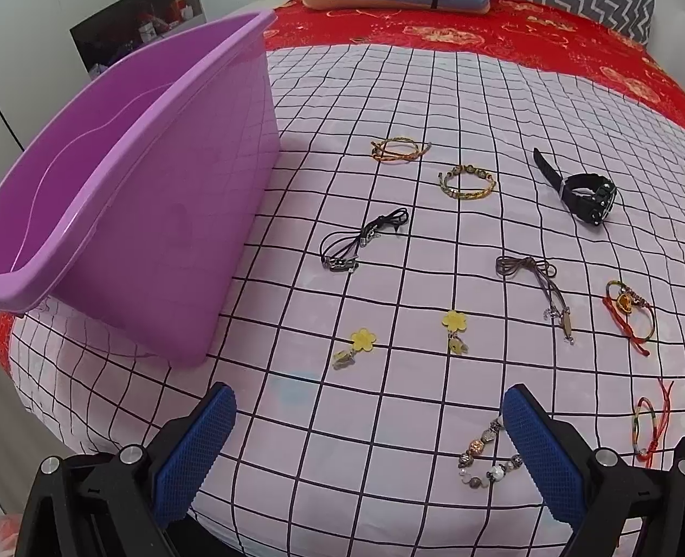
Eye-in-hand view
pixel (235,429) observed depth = 0.23 m
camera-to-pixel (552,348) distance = 0.24 m
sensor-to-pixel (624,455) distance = 0.17 m
